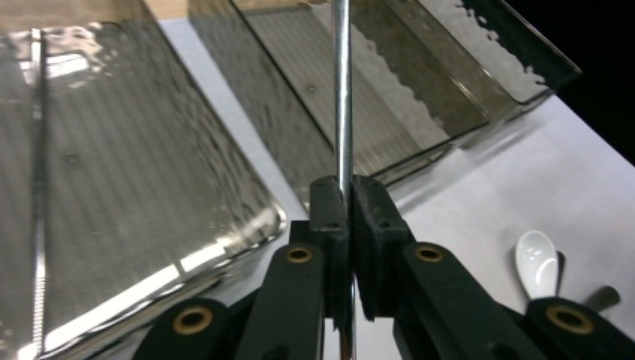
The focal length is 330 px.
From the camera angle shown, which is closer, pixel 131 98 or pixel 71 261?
pixel 71 261

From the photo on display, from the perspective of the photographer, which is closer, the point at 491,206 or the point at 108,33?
the point at 108,33

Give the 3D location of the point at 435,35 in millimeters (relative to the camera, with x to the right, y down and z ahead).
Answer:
(120, -148, 331)

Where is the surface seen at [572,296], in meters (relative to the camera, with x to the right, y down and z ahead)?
(0.237, 0.107, 0.299)

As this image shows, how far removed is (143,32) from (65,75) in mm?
74

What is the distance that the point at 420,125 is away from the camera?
32.3cm

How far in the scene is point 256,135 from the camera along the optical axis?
0.919 feet

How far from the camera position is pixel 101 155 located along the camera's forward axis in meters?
0.228

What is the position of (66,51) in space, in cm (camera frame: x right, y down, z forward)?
(-20.4, -10.4, 26.1)

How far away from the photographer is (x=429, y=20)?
33.2 centimetres

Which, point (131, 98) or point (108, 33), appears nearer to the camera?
point (131, 98)

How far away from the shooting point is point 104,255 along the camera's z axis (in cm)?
19.8

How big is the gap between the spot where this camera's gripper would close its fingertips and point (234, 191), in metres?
0.113

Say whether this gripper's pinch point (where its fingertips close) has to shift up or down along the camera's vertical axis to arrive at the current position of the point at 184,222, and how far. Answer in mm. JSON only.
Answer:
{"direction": "down", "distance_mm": 22}

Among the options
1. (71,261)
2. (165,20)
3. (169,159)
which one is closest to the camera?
(71,261)

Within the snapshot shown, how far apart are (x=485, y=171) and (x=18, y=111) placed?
412mm

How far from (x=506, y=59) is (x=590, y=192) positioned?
195 mm

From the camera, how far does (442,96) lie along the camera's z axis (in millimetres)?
293

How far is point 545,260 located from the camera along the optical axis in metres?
0.311

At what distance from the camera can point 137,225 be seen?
0.212 metres

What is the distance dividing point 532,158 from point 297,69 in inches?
11.69

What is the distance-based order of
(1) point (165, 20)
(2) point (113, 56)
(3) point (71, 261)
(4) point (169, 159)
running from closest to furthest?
(3) point (71, 261) < (4) point (169, 159) < (2) point (113, 56) < (1) point (165, 20)

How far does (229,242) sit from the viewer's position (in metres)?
0.225

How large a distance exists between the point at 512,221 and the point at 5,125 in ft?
1.404

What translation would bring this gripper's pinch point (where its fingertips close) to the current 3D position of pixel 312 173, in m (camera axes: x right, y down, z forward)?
(-0.013, -0.012, 0.112)

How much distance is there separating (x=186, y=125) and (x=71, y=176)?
0.081 metres

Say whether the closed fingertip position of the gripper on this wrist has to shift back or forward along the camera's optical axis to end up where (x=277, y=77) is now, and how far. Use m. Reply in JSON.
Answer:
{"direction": "forward", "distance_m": 0.105}
